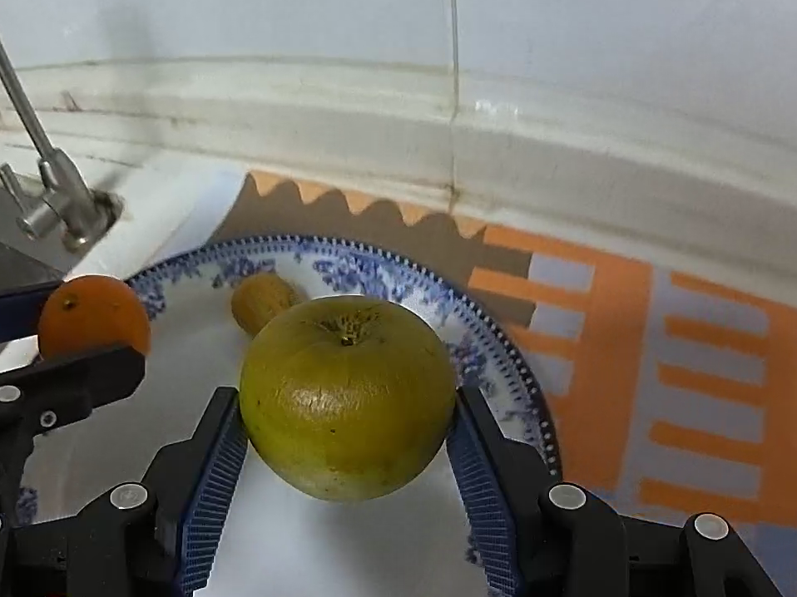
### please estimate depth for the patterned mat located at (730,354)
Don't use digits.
sixteen centimetres

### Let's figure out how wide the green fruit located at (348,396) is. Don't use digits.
five centimetres

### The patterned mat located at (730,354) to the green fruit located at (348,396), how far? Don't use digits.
seventeen centimetres

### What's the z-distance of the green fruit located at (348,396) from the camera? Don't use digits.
ten centimetres

